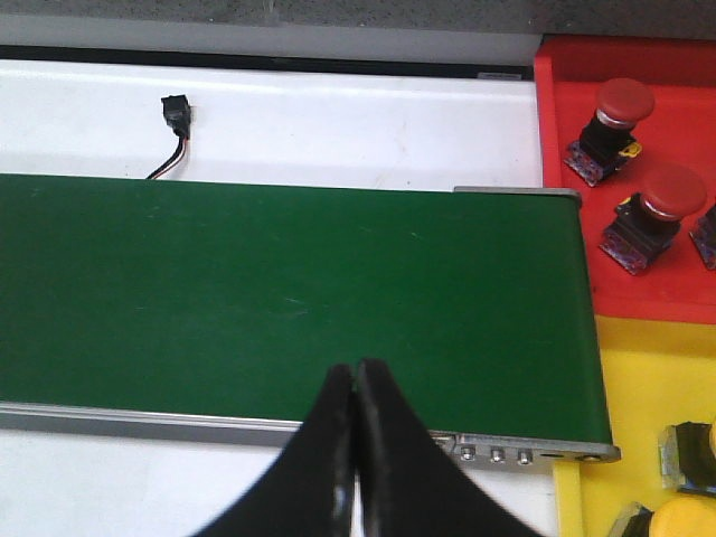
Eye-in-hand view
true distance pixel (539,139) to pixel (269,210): 21.2 centimeters
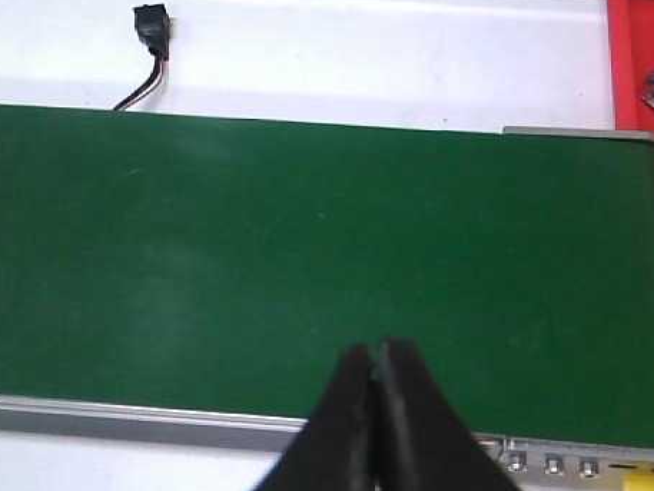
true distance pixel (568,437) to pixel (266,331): 13.1 centimeters
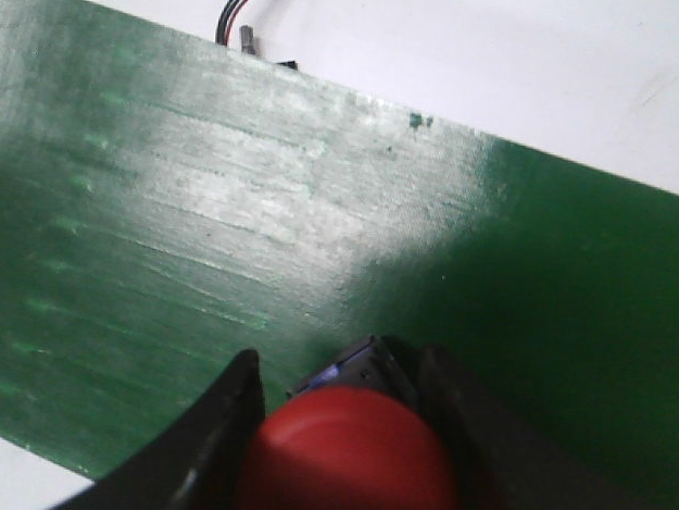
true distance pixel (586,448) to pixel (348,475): 10.4 centimeters
